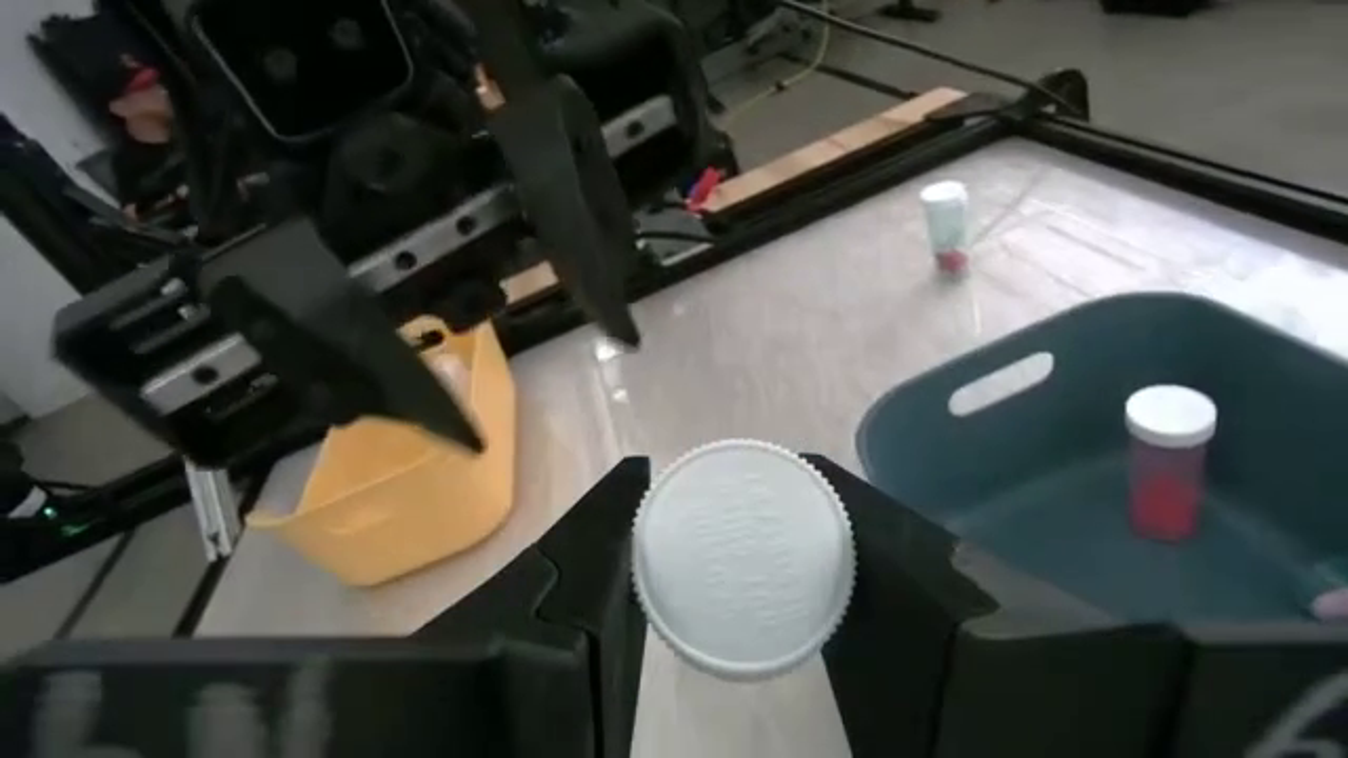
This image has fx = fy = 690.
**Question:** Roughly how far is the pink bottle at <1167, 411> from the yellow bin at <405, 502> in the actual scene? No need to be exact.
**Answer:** 35 cm.

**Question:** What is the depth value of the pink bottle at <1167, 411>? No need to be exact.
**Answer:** 24 cm.

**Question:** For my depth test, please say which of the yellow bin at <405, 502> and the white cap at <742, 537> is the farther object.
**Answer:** The yellow bin.

